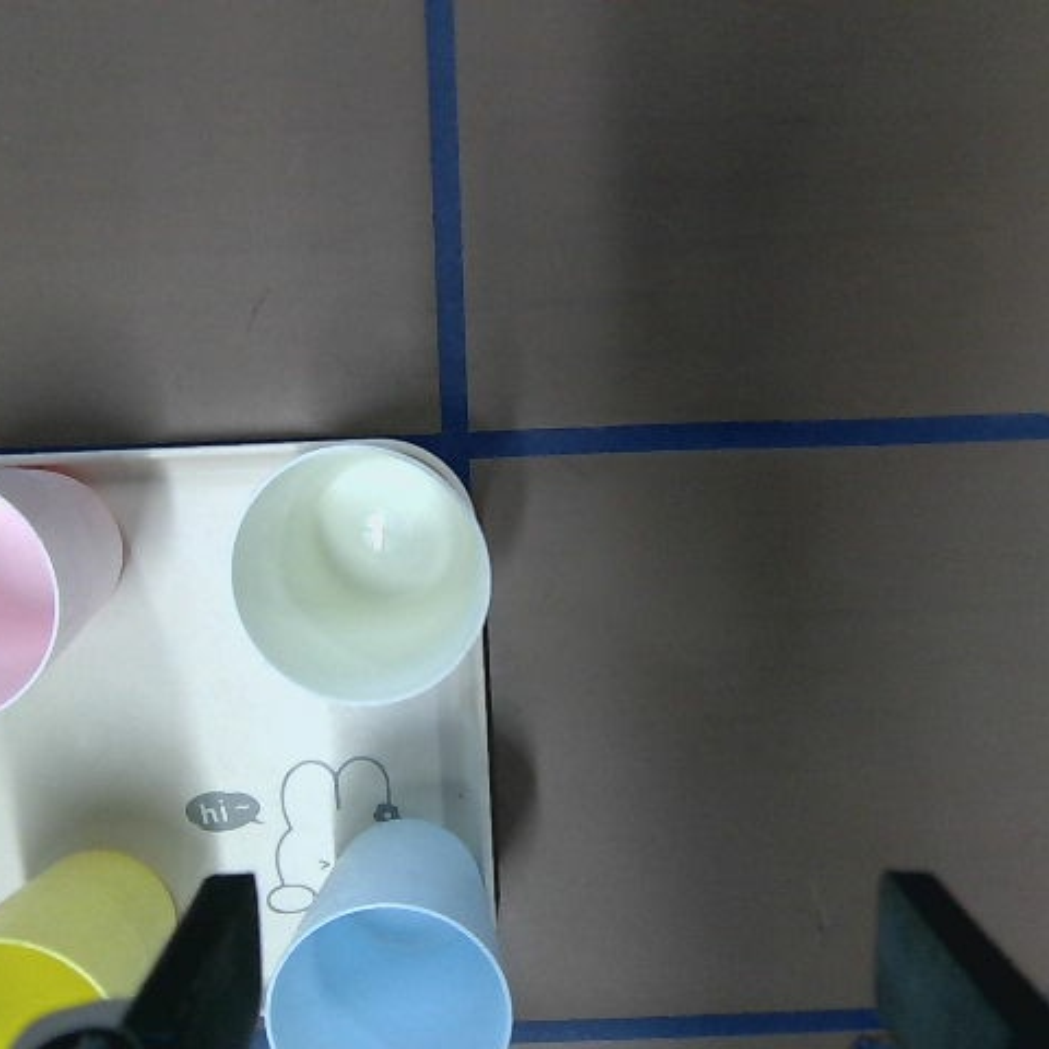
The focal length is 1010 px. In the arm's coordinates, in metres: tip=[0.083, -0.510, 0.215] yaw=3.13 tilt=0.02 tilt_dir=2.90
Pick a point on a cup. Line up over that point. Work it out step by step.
Cup: at (390, 962)
Where the gripper would land: (525, 610)
Offset right in the picture ≈ -0.054 m
Offset up in the picture ≈ -0.133 m
Picture right, in the arm's axes = (cos(yaw), sin(yaw)) = (cos(3.13), sin(3.13)) = (-1.000, 0.012)
Picture up, in the arm's axes = (-sin(yaw), cos(yaw)) = (-0.012, -1.000)
Move = offset right · picture right + offset up · picture up = -0.054 · (-1.000, 0.012) + (-0.133) · (-0.012, -1.000) = (0.056, 0.132) m
Target = tip + move = (0.083, -0.510) + (0.056, 0.132) = (0.139, -0.378) m
Length of the move = √(0.056² + 0.132²) = 0.143 m
Lined up before moving (within 0.02 m)? 0.143 ≥ 0.02, so no
